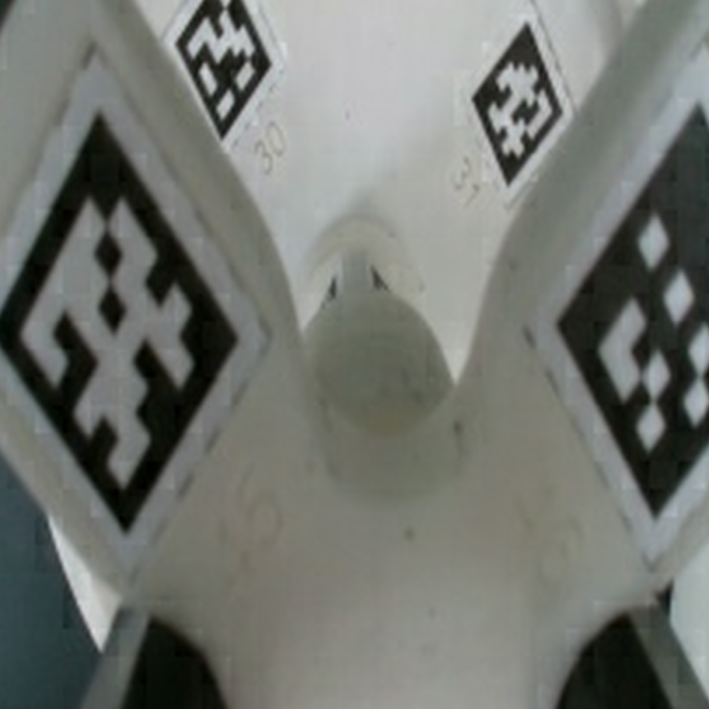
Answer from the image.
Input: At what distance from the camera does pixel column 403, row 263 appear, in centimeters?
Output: 16.2 cm
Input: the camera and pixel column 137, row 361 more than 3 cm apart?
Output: yes
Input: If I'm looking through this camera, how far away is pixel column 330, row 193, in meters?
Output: 0.161 m
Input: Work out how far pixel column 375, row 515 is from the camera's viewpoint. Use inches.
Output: 2.6 in
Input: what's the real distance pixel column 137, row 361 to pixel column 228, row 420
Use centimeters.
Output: 1.0 cm
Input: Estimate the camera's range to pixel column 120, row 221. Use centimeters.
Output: 5.7 cm
